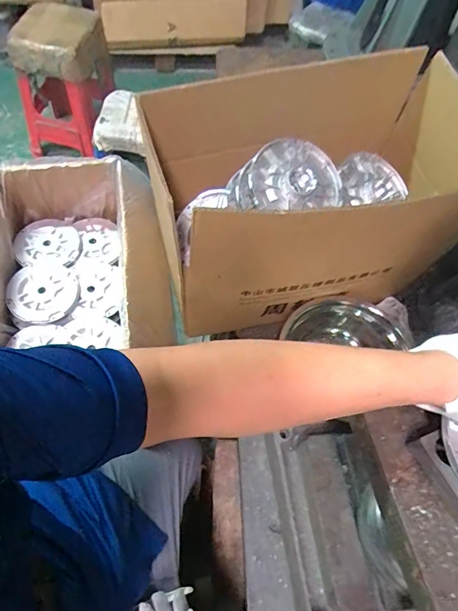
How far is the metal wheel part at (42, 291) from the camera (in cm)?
81.1
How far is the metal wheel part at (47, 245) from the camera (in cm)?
87.4
